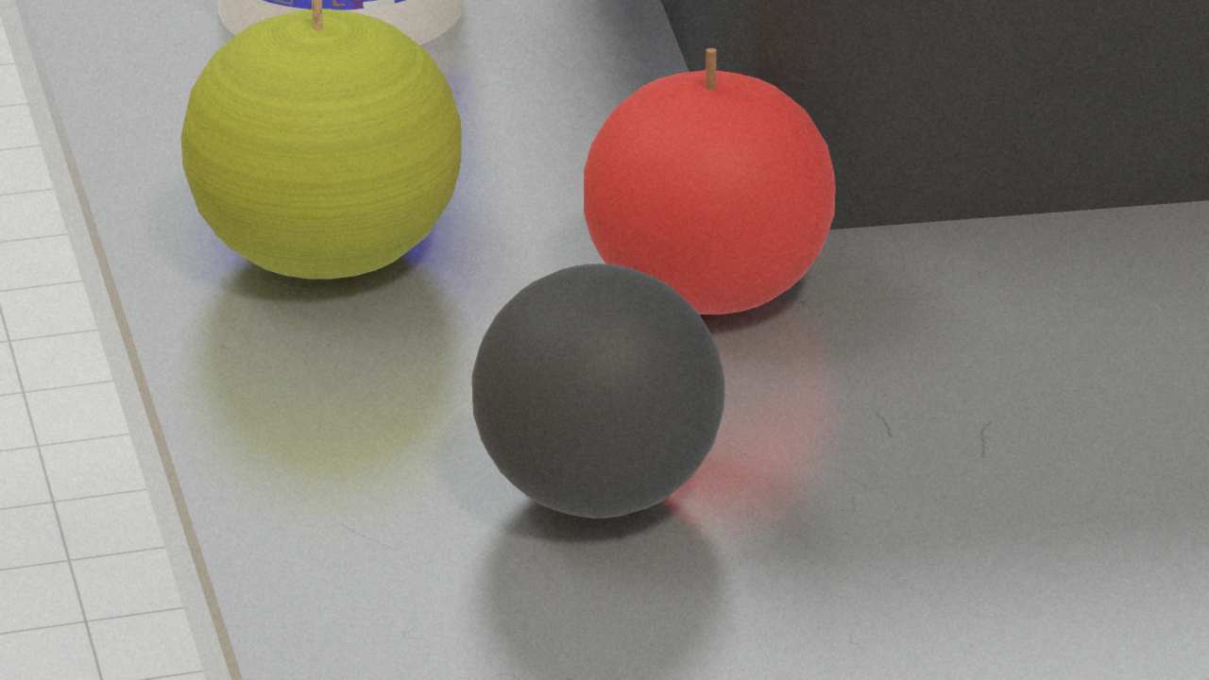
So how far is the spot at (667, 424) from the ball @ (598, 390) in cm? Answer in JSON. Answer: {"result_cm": 1.8}
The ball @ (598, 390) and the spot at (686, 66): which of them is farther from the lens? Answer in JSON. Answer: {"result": "spot at (686, 66)"}
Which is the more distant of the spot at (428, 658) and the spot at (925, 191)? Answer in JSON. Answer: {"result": "spot at (925, 191)"}
